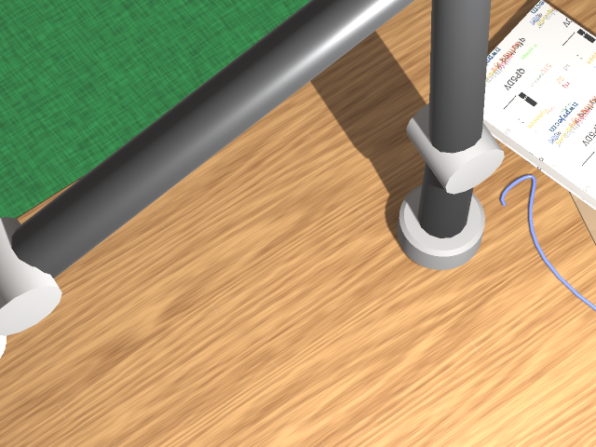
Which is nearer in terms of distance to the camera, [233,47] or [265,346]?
[265,346]

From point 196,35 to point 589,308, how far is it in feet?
3.941

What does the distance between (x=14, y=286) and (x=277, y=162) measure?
553 mm

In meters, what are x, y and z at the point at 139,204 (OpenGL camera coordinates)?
(-0.113, 0.014, -1.735)

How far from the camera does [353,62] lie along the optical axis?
228.1 centimetres

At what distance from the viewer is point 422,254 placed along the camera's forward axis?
216.3 centimetres

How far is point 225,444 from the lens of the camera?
210.2 centimetres

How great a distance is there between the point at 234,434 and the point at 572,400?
29.7 cm

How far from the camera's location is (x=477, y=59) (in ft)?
6.174

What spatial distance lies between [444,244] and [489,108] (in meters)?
0.155

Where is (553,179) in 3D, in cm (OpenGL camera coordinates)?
(23.3, 4.0, -222.5)

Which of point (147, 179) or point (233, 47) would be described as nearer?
point (147, 179)

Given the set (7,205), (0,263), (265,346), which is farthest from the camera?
(7,205)

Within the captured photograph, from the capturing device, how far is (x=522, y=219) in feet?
7.251

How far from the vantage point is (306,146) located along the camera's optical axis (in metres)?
2.238

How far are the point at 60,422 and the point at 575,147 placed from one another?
0.529 meters

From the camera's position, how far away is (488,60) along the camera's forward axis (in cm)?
226.1

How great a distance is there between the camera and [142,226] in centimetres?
219.6

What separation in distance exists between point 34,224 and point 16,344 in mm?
423

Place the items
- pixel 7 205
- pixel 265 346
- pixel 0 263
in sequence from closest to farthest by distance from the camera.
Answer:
pixel 0 263, pixel 265 346, pixel 7 205

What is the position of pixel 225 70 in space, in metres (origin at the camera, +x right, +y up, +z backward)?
(-0.051, 0.109, -1.733)

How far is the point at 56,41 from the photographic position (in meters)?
3.247

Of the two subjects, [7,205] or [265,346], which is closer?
[265,346]
